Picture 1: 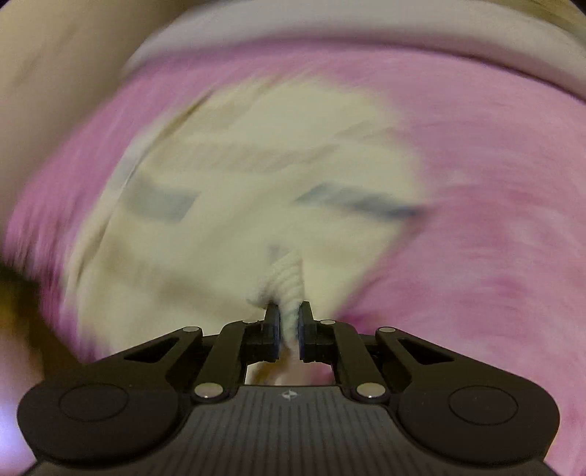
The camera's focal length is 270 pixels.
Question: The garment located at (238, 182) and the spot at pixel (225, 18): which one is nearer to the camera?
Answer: The closer one is the garment located at (238, 182).

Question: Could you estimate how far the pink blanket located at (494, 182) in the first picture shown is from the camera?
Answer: It's roughly 12.0 in from the lens.

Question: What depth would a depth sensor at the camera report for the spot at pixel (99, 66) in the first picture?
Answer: About 48.8 in.

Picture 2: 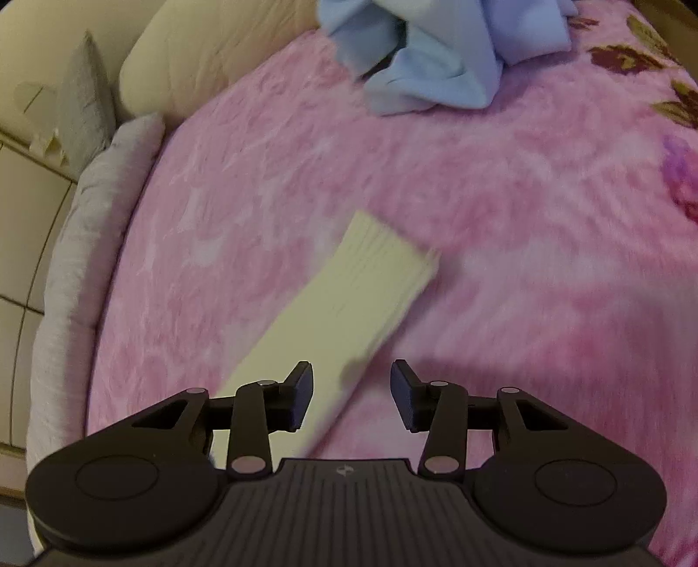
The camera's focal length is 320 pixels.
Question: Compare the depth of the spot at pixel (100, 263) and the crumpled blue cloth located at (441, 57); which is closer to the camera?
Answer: The crumpled blue cloth located at (441, 57) is closer.

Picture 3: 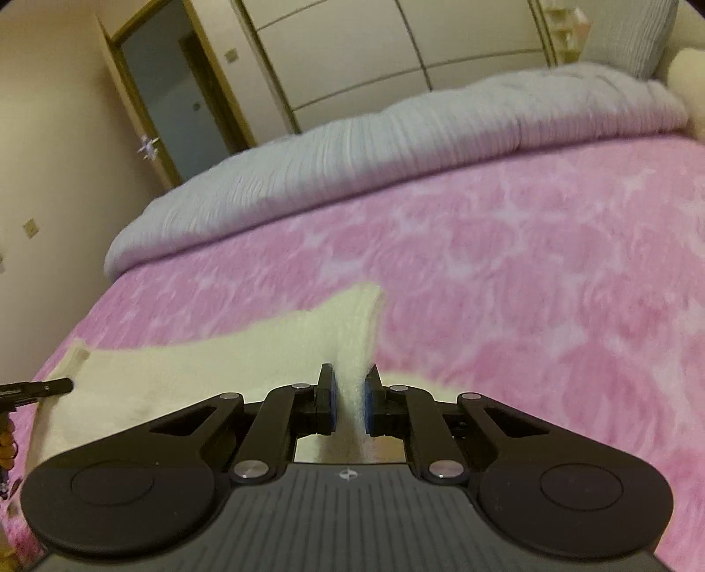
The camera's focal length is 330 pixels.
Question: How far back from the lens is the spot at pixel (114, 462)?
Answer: Maybe 1.9 in.

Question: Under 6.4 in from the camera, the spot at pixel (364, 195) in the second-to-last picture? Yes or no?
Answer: no

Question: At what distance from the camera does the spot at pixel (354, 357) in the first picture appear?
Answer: Around 2.9 in.

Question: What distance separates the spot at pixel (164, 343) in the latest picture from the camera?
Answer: About 21.1 in from the camera.

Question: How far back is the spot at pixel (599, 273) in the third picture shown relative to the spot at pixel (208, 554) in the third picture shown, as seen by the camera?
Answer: Just about 10.4 in.

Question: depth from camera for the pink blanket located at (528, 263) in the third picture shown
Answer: Roughly 14.2 in from the viewpoint.

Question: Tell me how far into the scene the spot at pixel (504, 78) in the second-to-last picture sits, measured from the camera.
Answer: It's about 6.9 in away.

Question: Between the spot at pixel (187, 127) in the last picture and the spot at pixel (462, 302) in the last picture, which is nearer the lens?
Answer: The spot at pixel (462, 302) in the last picture is closer.

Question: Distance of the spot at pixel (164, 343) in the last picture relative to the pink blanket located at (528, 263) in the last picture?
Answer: ~23.8 in

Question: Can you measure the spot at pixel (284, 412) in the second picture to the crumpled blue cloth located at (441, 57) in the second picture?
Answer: Looks like 8.9 in.

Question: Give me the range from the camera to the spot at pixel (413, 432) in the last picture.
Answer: That's 2.8 in.

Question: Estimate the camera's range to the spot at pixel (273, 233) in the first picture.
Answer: Its depth is about 12.5 in.

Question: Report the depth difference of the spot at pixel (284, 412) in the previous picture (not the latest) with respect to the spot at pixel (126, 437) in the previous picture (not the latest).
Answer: 1.5 in behind.

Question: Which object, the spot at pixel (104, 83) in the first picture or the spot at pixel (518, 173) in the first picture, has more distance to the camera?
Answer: It would be the spot at pixel (104, 83) in the first picture.

